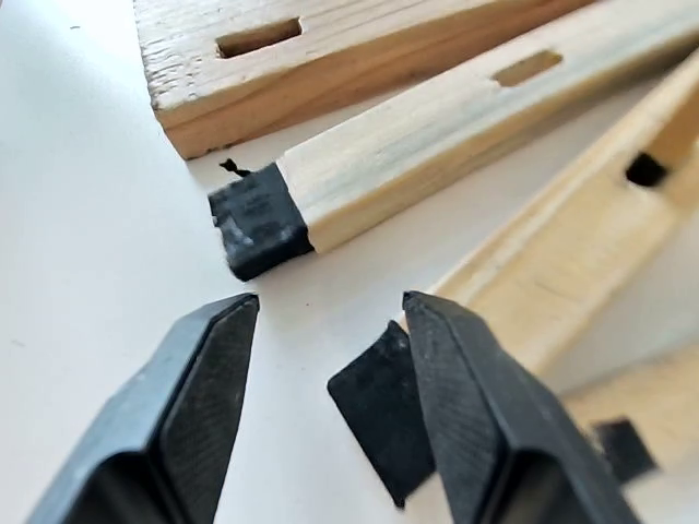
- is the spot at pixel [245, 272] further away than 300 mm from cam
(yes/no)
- no
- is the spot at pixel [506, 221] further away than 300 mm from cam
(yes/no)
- no
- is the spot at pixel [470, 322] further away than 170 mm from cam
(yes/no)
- no
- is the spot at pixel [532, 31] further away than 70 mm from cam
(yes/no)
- yes
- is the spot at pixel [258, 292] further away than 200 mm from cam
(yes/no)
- no
